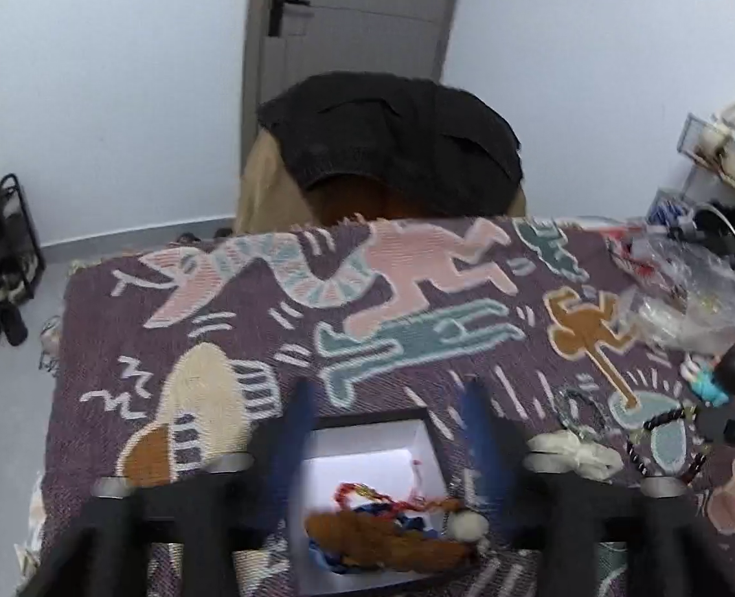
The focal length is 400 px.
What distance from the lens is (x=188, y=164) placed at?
147.3 cm

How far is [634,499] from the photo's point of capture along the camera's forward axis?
6.6cm

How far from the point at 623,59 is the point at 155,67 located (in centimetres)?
157.4

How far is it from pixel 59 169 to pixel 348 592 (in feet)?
5.796

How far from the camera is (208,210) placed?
165.2 cm

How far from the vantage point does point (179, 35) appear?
3.663 ft

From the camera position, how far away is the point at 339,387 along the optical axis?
336 millimetres

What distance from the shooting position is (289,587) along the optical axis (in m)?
0.204

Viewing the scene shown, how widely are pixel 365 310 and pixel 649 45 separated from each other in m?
1.052

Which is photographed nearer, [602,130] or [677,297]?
[677,297]

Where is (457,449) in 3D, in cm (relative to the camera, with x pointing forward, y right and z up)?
(30.1, 7.2, -12.3)

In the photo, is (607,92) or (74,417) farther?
(607,92)

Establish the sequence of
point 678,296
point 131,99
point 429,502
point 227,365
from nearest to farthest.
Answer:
point 429,502, point 227,365, point 678,296, point 131,99

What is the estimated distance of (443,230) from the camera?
0.496m

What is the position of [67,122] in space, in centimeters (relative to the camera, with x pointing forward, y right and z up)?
(111.1, -118.3, 66.4)

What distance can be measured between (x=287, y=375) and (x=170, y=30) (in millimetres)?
1444

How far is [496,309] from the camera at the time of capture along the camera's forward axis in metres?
0.441

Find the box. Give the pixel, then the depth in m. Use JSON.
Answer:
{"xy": [360, 467], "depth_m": 0.277}
